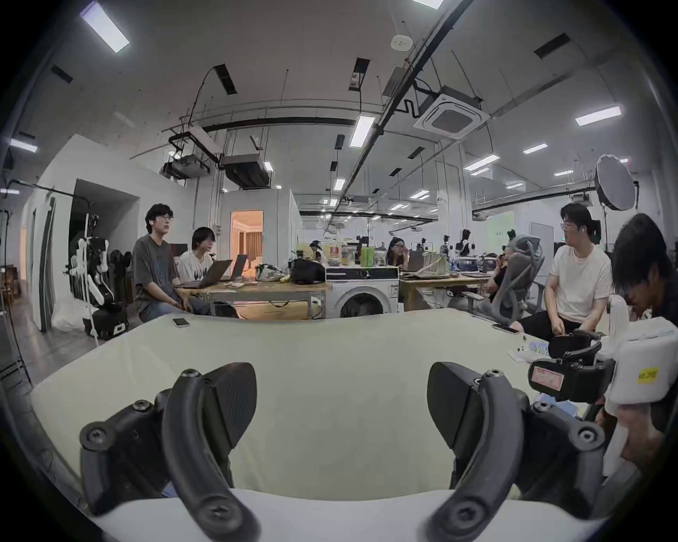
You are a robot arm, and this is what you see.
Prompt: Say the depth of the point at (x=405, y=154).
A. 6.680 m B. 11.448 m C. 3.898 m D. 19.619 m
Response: A.

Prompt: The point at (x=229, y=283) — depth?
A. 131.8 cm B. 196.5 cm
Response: A.

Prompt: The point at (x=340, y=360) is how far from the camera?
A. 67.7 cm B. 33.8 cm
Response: A.

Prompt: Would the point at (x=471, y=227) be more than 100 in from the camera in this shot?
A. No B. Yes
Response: B.

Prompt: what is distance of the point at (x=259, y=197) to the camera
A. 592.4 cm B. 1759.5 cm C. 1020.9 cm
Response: A.

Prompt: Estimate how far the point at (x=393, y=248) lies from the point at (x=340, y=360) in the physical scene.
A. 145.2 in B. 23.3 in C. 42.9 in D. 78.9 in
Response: D.

